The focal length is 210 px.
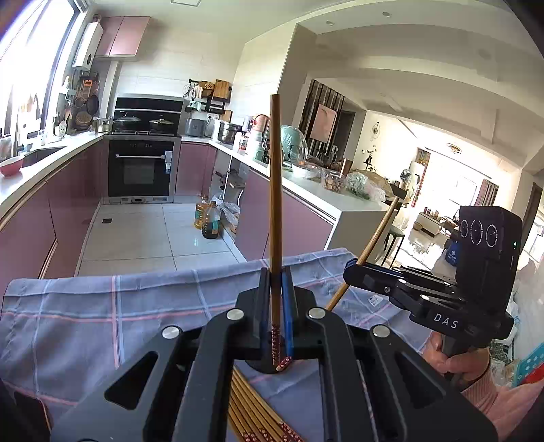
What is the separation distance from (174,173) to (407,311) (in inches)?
95.22

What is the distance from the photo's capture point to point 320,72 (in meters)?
2.753

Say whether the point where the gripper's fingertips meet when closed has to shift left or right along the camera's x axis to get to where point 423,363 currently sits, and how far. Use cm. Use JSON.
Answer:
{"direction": "right", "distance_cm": 5.2}

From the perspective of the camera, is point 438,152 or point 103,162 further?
point 438,152

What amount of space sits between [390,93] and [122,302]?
13.940 feet

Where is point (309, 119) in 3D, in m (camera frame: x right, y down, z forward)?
(0.653, -1.852, 3.536)

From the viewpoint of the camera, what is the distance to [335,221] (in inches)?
33.03

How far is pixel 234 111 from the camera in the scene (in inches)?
96.48

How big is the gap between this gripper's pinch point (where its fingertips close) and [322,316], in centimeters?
5.7

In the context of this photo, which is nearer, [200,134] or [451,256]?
[200,134]

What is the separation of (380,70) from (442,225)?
382.0 centimetres

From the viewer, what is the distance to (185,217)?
2114 millimetres

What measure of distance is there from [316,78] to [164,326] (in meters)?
3.904

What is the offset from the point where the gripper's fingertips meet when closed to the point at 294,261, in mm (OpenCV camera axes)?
(54, 73, 408)

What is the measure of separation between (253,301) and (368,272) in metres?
0.105

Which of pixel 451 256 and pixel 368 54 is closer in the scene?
pixel 368 54

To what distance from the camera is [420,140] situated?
4959mm

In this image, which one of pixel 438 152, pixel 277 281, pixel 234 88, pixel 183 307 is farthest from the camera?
pixel 438 152

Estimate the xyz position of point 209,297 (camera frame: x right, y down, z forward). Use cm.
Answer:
(-12.3, 14.8, 36.7)

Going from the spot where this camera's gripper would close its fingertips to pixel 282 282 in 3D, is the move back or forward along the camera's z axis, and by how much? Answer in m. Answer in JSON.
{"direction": "back", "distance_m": 0.023}

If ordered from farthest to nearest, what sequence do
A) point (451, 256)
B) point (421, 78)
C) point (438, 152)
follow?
point (438, 152)
point (451, 256)
point (421, 78)

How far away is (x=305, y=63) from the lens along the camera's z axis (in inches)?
64.70

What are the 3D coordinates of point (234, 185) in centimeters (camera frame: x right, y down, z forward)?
(-34.3, -29.8, 180.1)

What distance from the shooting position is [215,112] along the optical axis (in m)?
2.551

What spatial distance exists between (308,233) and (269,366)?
760 millimetres

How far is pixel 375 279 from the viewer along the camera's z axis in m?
0.146

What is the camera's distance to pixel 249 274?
0.449 metres
